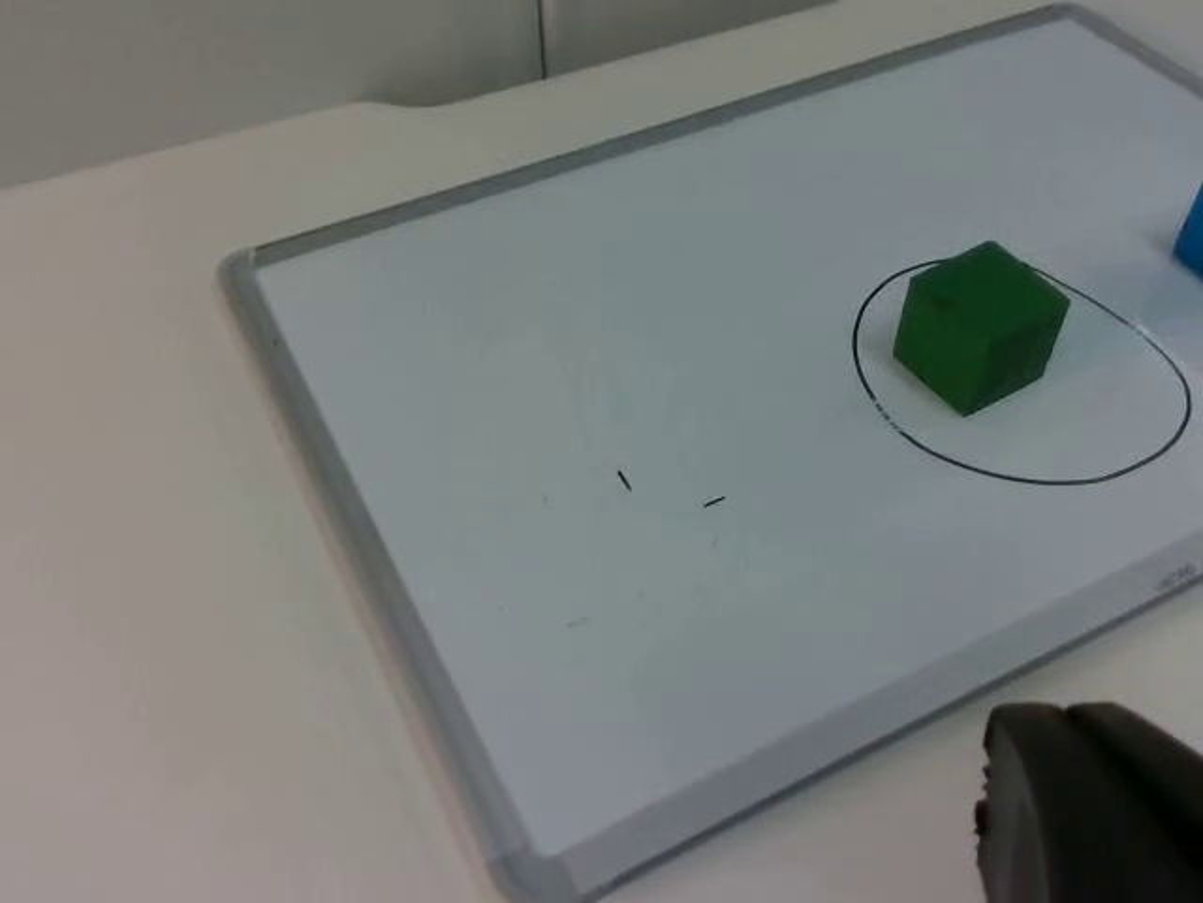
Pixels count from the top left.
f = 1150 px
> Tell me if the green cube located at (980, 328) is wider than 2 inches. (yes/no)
yes
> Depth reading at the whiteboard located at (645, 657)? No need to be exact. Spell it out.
eighteen inches
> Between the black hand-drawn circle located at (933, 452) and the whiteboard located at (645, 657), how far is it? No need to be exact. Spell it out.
seven inches
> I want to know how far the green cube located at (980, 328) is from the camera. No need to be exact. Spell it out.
nineteen inches
